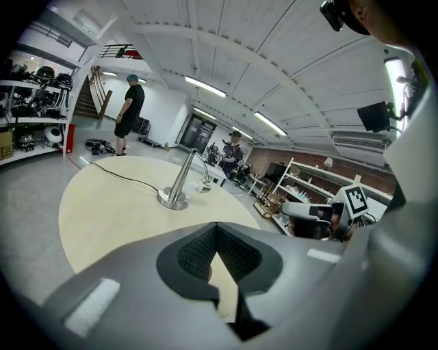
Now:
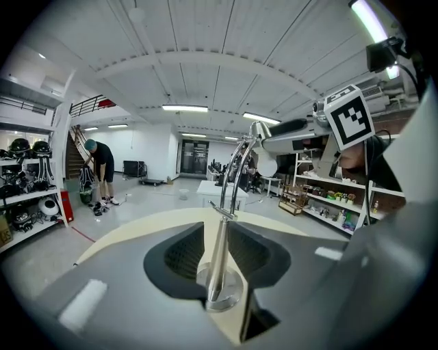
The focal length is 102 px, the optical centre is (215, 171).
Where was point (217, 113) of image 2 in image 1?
[234, 102]
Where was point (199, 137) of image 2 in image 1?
[209, 117]
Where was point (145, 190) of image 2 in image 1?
[141, 147]
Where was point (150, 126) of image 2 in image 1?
[167, 90]
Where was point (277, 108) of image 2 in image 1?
[288, 120]
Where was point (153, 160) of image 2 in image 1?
[158, 122]
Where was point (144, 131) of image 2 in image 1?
[159, 93]
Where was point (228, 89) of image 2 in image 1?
[251, 85]
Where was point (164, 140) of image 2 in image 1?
[175, 107]
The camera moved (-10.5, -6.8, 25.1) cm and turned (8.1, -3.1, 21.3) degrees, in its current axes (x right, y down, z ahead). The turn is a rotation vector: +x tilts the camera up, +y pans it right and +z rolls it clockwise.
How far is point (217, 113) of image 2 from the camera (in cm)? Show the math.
In image 1: (234, 102)
Lens distortion: too large to triangulate
Depth: about 337.8 cm
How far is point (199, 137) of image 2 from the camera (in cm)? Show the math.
In image 1: (209, 117)
Lens distortion: small
Corrected for the turn = (209, 117) rotated by (-8.1, 3.1, -21.3) degrees = (199, 139)
Shift in y = 139 - 137 = 2 px, too small to triangulate
Depth: about 491.8 cm
